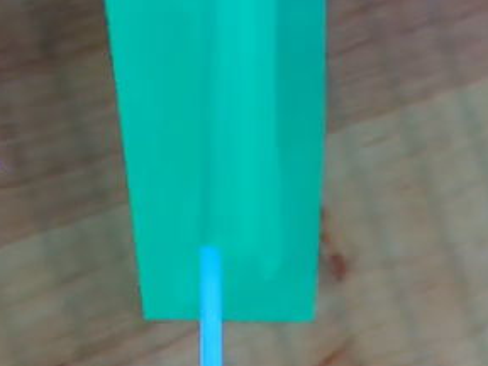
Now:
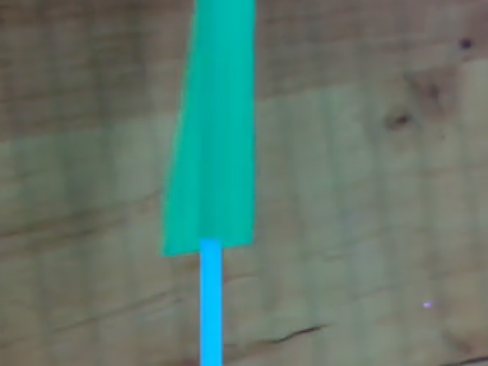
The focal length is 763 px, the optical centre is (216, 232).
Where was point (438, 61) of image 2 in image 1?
out of view
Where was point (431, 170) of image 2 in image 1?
out of view
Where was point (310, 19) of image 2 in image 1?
out of view
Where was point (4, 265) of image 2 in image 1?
out of view
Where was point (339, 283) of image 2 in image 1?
out of view
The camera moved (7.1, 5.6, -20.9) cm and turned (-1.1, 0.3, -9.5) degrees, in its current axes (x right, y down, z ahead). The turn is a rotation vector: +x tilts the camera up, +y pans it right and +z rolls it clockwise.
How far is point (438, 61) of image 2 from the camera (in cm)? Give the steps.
Match in image 1: out of view, so can't triangulate
Depth by eye ~ 71.1 cm
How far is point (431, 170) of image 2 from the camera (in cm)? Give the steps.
Match in image 1: out of view, so can't triangulate
Depth by eye ~ 71.1 cm
